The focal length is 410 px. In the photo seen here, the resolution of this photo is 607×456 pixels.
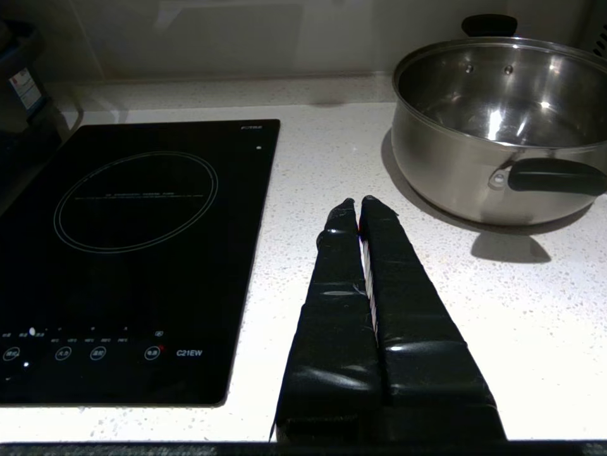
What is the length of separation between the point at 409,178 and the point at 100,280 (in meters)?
0.30

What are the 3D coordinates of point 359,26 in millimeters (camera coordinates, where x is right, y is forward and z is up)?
(77, 552, 275)

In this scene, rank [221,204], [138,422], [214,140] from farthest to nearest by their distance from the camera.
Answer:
1. [214,140]
2. [221,204]
3. [138,422]

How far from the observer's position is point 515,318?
0.30 meters

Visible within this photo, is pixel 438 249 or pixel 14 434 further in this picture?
pixel 438 249

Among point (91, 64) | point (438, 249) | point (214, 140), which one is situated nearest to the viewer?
point (438, 249)

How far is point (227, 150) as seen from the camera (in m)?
0.49

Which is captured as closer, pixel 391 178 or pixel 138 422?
pixel 138 422

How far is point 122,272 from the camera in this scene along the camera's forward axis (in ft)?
1.24

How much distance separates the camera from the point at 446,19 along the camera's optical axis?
0.53 m

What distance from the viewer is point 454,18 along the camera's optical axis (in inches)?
20.74

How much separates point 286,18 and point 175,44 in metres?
0.17

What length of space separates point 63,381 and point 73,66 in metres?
0.52

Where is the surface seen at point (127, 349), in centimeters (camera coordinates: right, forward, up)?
(-13.4, 32.0, -9.3)

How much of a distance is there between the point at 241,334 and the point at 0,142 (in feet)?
1.22

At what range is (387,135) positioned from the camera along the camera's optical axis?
1.568 ft

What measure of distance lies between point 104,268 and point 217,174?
0.15 meters

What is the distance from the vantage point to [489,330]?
0.975 ft

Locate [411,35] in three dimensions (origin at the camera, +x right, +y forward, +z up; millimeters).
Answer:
(149, 549, 264)

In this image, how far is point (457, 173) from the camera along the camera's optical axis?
1.097 ft

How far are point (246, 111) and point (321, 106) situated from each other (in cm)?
10.5

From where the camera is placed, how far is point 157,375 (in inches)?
11.92
